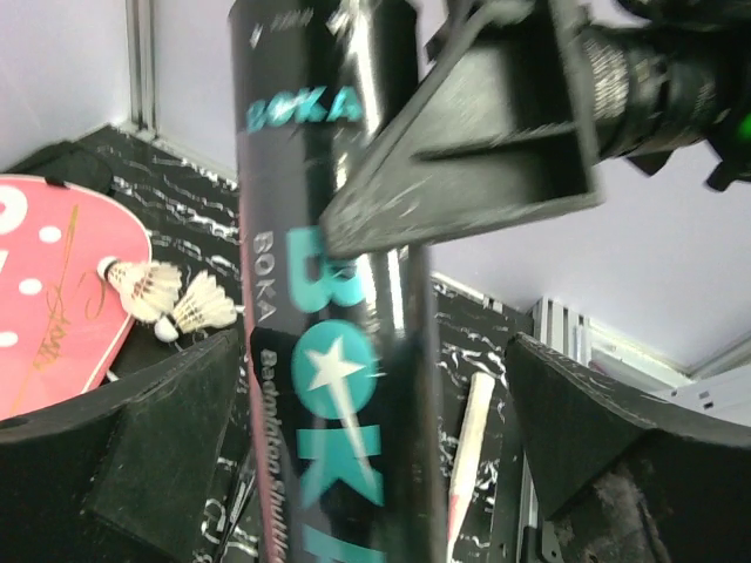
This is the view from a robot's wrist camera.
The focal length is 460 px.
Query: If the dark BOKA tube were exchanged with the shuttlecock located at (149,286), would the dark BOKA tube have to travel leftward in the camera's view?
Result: yes
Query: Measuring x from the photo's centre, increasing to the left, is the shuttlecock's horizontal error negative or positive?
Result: positive
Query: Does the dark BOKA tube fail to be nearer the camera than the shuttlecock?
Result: no
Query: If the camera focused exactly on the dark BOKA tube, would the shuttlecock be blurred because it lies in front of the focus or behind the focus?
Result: behind the focus
